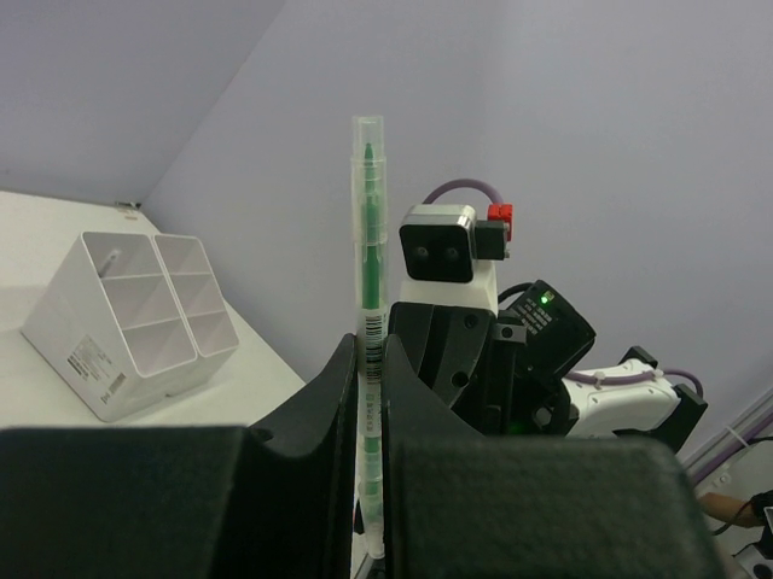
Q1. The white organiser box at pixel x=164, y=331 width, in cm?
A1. 21.4cm

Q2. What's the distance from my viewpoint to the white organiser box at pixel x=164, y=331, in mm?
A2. 530mm

